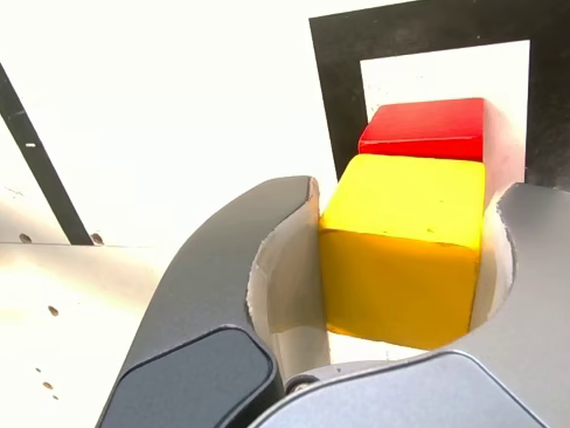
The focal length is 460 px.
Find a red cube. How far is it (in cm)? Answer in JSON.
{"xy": [428, 130], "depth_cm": 15.3}
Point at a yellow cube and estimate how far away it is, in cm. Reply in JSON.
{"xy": [405, 247], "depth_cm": 10.7}
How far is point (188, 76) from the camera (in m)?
0.206
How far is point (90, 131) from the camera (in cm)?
24.0
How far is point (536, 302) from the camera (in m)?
0.069
